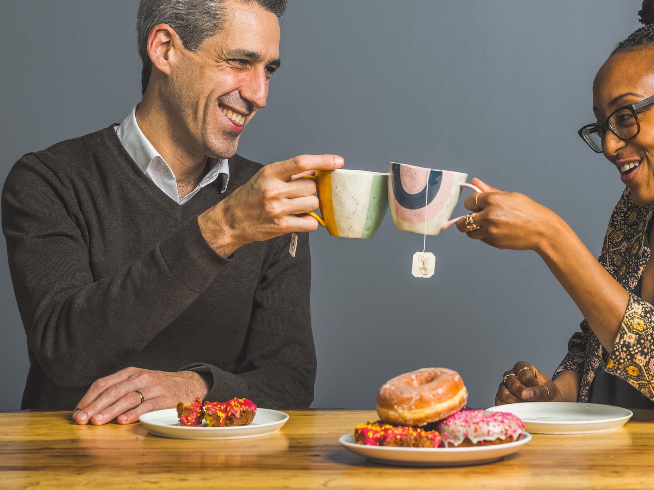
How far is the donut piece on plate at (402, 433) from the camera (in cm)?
107.4
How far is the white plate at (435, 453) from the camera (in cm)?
106.0
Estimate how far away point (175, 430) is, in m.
1.256
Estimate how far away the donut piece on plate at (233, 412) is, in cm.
128.4
